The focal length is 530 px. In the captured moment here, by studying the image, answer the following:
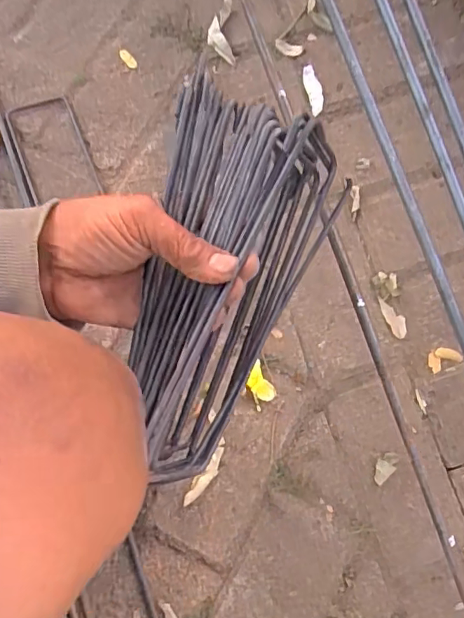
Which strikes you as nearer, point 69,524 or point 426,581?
point 69,524

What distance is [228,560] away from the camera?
49.8cm

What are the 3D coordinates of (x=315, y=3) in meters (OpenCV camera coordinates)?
(0.104, -0.367, 0.683)

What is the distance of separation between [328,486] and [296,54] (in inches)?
20.00

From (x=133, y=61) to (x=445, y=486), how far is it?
0.60m

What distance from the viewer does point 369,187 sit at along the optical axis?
2.023 feet

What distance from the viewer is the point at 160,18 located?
0.67 metres

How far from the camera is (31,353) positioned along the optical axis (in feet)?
0.51

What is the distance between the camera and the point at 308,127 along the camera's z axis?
1.052ft

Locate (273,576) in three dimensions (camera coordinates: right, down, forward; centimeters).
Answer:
(4.0, 26.3, 48.8)

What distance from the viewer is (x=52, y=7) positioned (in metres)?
0.68

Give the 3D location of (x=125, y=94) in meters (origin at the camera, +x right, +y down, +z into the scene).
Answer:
(-0.122, -0.247, 0.669)

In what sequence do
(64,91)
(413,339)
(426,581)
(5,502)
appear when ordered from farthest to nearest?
(64,91)
(413,339)
(426,581)
(5,502)

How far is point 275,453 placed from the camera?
0.53m

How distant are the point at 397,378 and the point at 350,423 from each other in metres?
0.07

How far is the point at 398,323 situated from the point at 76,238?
0.38 m

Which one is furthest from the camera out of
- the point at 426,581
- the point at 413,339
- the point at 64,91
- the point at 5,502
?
the point at 64,91

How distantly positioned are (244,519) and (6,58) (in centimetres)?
57.8

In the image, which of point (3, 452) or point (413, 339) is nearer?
point (3, 452)

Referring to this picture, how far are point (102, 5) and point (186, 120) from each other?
0.39 m

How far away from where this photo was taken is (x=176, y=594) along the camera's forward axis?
1.614 ft

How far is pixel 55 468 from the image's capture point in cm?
13.9

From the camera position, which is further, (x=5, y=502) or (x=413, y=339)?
(x=413, y=339)
